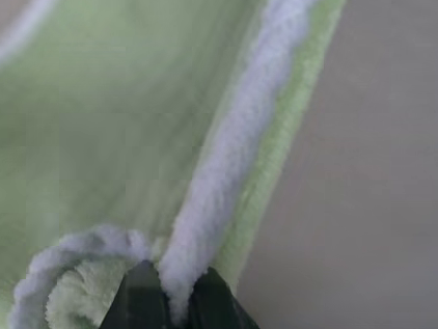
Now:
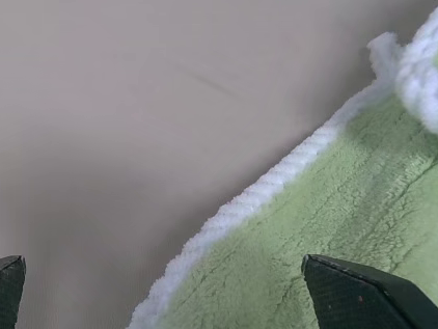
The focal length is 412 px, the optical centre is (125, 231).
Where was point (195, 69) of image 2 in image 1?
out of view
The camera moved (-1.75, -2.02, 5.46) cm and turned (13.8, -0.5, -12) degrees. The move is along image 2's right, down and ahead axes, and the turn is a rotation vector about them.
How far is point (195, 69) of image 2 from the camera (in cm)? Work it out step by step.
In image 1: out of view, so can't triangulate
Depth by eye ~ 19.9 cm
